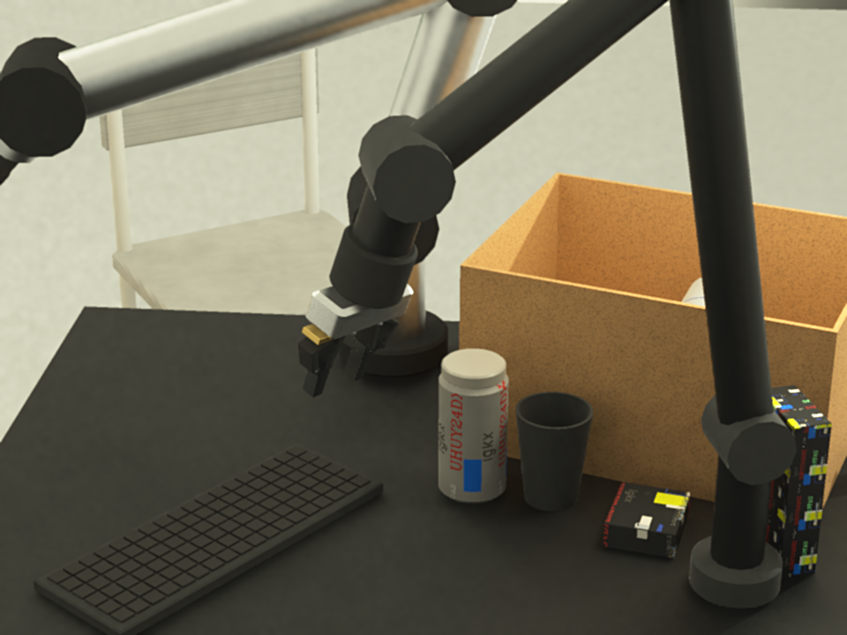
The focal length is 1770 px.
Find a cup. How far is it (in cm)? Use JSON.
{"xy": [552, 447], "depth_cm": 180.8}
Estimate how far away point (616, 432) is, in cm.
188.4
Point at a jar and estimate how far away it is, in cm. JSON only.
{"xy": [473, 426], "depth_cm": 181.8}
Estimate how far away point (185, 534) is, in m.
1.781
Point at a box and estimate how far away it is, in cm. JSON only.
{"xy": [647, 519], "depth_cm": 178.4}
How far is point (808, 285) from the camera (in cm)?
204.7
